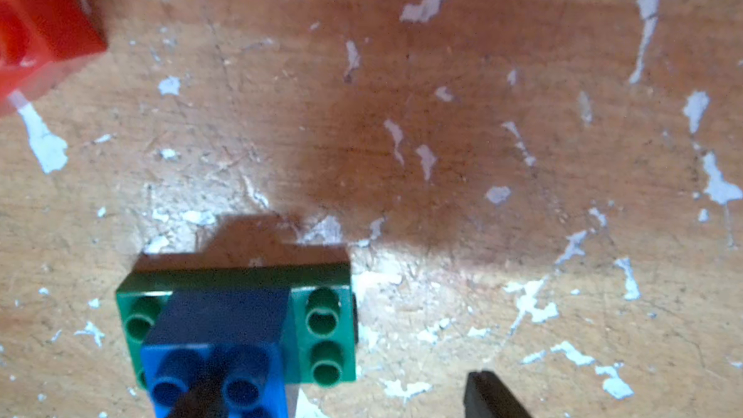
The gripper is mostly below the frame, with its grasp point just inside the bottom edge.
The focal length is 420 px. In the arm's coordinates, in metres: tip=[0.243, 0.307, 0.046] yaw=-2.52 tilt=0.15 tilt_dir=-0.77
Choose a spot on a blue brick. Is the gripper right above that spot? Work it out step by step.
Blue brick: at (217, 331)
Where the gripper would land: (350, 327)
Gap right in the picture ≈ -0.031 m
Gap up in the picture ≈ 0.011 m
Picture right, in the arm's axes = (cos(yaw), sin(yaw)) = (cos(-2.52), sin(-2.52)) = (-0.813, -0.582)
Picture up, in the arm's axes = (-sin(yaw), cos(yaw)) = (0.582, -0.813)
Move = gap right × picture right + gap up × picture up = -0.031 × (-0.813, -0.582) + 0.011 × (0.582, -0.813) = (0.032, 0.009) m
Goal = tip + move = (0.243, 0.307) + (0.032, 0.009) = (0.275, 0.316) m
Length of the move = √(0.032² + 0.009²) = 0.033 m
Lined up (within 0.02 m)? 0.033 ≥ 0.02, so no
